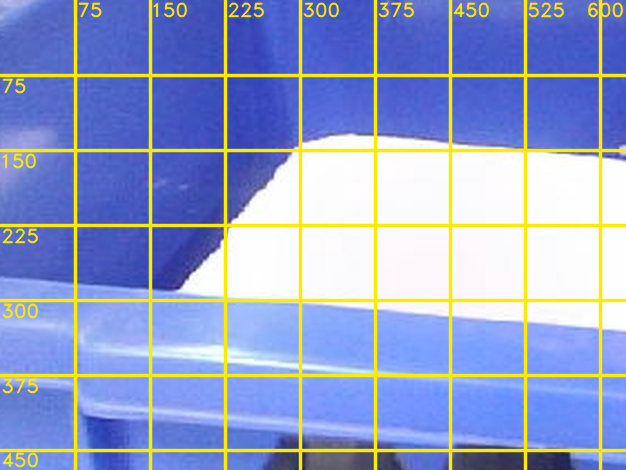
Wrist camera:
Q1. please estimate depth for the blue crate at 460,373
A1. 18.4 cm

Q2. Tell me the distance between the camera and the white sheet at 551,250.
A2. 43.6 cm

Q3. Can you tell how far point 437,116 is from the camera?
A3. 66.5 cm

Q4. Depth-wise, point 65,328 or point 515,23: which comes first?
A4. point 65,328

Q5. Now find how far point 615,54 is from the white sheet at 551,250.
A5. 23.3 cm

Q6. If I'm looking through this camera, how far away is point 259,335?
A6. 19.6 cm

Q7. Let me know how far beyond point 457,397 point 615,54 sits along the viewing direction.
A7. 44.3 cm

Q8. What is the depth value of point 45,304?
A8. 21.0 cm

